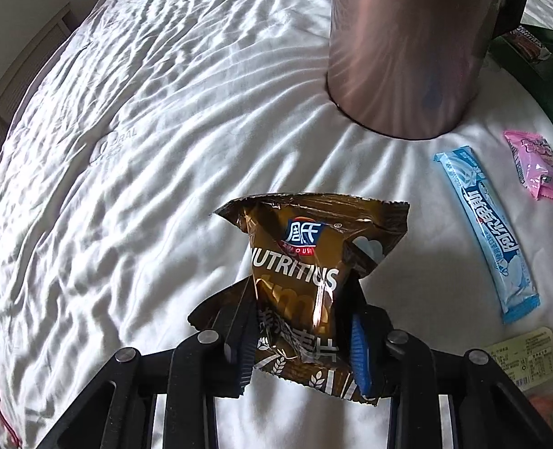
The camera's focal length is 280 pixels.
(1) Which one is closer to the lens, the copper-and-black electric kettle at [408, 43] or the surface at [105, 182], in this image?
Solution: copper-and-black electric kettle at [408, 43]
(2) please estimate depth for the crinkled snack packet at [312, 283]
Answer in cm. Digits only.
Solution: 9.6
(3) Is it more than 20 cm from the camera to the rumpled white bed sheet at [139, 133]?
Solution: Yes
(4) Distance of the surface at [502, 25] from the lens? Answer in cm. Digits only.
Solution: 14.4
